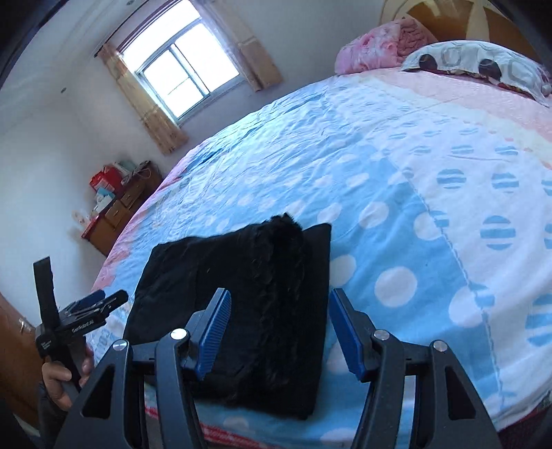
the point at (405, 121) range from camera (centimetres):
28.0
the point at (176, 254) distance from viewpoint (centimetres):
26.2
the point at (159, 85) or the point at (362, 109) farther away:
point at (159, 85)
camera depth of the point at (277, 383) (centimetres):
11.4
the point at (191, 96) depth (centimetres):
193.2
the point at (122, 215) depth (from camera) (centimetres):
176.2
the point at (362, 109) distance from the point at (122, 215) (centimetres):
225.2
